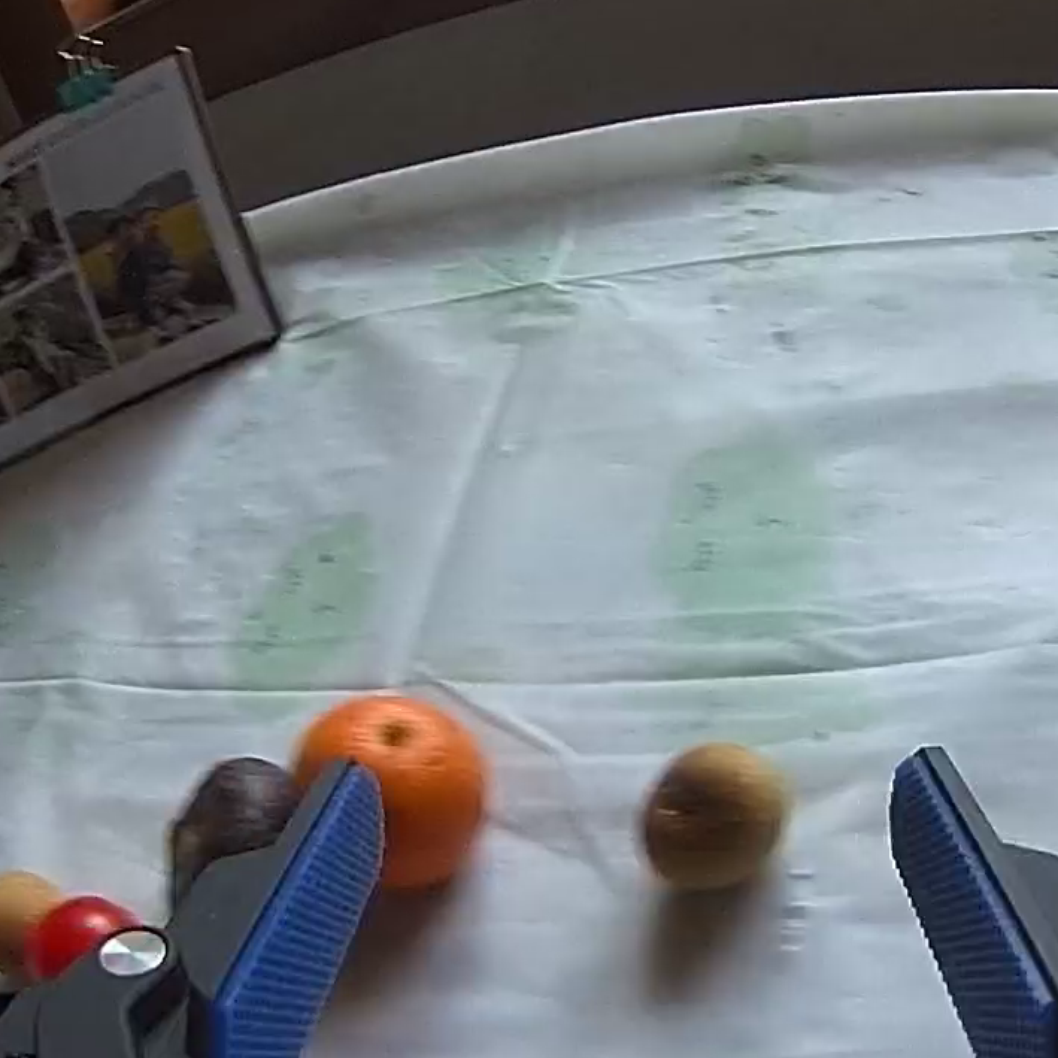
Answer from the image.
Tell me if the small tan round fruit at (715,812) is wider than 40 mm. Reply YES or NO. NO
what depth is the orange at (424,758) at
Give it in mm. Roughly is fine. 166 mm
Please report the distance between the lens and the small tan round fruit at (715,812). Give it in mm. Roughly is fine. 154 mm
